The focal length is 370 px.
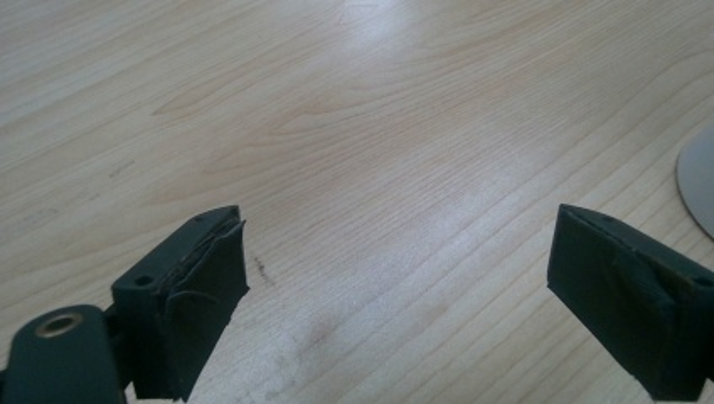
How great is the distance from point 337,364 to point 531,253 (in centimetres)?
9.7

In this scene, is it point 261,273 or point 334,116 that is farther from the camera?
point 334,116

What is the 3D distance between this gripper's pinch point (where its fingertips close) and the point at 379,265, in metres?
0.06

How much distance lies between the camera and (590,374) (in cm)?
14.0

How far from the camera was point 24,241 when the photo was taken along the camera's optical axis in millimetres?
179

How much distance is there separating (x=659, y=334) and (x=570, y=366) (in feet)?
0.30

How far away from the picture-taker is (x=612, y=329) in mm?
75

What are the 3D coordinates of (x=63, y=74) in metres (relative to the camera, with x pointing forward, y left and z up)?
(0.231, 0.187, 0.081)

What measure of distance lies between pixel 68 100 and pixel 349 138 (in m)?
0.18

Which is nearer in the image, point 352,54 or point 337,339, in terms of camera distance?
point 337,339

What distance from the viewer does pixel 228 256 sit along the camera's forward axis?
0.271ft

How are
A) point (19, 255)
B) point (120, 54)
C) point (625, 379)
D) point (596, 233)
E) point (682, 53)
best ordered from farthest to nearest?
1. point (120, 54)
2. point (682, 53)
3. point (19, 255)
4. point (625, 379)
5. point (596, 233)

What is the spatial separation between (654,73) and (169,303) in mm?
260

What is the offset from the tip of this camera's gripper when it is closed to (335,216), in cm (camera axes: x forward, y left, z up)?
(6.3, 2.0, 0.1)

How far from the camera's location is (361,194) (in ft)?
0.59

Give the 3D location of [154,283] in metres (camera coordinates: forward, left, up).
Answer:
(0.062, 0.035, -0.014)

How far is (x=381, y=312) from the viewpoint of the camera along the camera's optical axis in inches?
6.11

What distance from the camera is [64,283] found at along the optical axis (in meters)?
0.17

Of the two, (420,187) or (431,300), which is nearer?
(431,300)

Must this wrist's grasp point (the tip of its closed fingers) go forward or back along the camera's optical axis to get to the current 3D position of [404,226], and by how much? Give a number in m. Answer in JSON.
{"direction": "forward", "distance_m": 0.058}

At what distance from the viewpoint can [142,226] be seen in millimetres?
180

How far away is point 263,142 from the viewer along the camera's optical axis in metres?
0.20

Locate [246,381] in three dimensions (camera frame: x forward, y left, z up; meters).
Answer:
(0.146, 0.044, -0.072)

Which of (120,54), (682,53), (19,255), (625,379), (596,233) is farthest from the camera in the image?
(120,54)

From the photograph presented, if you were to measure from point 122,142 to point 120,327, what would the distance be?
17.8 cm

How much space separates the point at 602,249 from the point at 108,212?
208 millimetres

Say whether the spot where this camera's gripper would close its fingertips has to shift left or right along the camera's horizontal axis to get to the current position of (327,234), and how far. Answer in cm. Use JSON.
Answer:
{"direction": "left", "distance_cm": 2.4}
